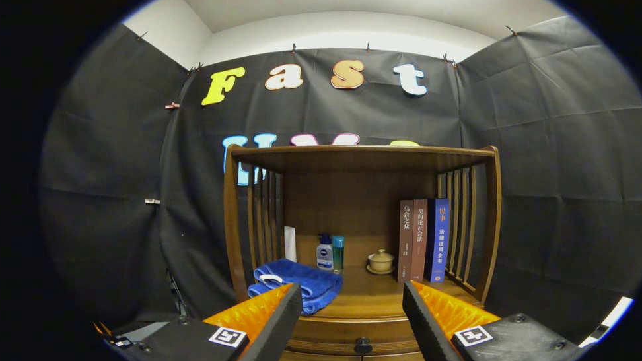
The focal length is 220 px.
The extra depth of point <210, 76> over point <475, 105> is 0.265 meters.
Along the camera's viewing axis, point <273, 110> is 1.150 meters out.
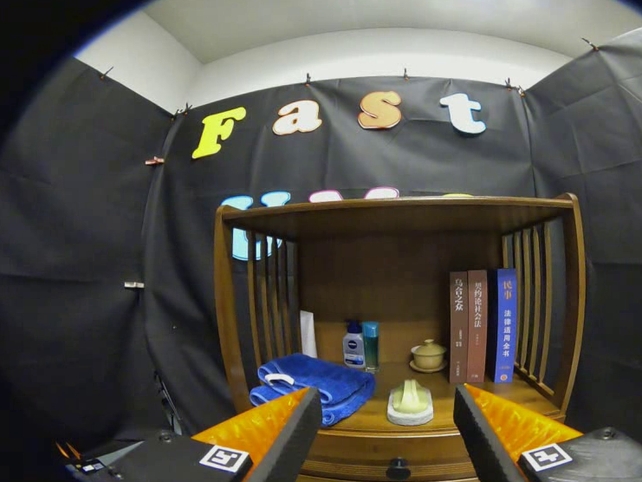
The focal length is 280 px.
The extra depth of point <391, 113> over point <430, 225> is 0.598 meters.
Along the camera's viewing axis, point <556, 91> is 0.805 meters out.
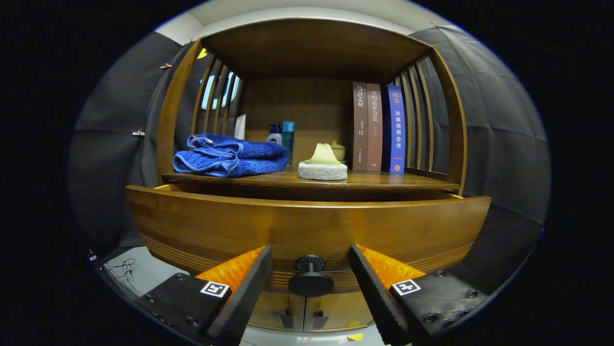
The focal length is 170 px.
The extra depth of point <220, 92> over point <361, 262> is 0.278 meters.
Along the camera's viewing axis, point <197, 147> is 0.263 meters out.
